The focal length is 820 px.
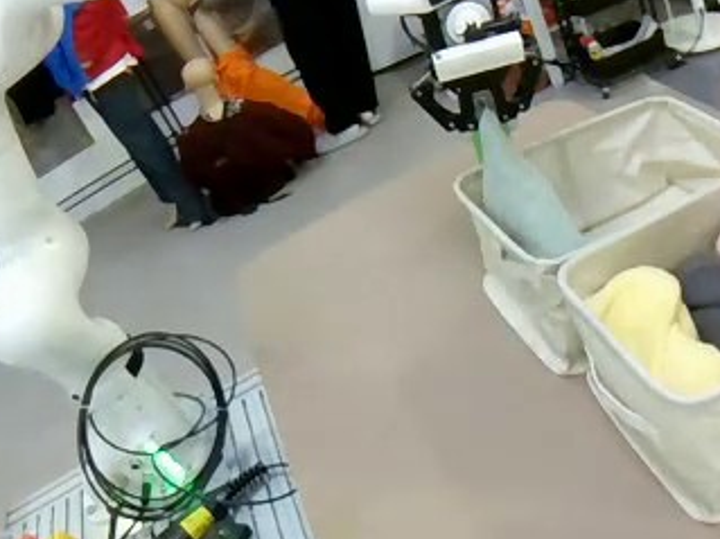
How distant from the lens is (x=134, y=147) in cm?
368.5

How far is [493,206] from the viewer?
0.832m

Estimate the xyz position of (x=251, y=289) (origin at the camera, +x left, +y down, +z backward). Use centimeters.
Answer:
(15.5, 2.7, -116.8)

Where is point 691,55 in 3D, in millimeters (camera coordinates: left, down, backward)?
(-1365, -936, -3167)

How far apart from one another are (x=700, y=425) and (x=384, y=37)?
4.034 metres

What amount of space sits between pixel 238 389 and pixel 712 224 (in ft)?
2.546

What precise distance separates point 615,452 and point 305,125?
10.482 ft

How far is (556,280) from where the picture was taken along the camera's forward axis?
2.225 ft

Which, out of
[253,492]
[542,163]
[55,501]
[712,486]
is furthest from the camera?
[55,501]

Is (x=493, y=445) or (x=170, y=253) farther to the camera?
(x=170, y=253)

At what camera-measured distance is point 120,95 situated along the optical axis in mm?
3567

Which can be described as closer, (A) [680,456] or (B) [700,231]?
(A) [680,456]

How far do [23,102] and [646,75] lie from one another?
316.2cm

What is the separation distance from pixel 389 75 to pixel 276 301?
3435mm

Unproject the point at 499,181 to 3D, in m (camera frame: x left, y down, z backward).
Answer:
(-0.139, -0.090, -0.810)

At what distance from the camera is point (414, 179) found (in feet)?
4.048

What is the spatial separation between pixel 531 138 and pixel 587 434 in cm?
59.8

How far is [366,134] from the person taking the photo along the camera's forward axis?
150.93 inches

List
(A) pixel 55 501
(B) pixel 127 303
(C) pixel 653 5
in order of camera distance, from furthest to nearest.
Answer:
(B) pixel 127 303 → (C) pixel 653 5 → (A) pixel 55 501

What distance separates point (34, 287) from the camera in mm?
935

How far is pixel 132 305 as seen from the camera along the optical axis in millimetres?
3436

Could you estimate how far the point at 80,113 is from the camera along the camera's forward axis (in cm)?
436.5
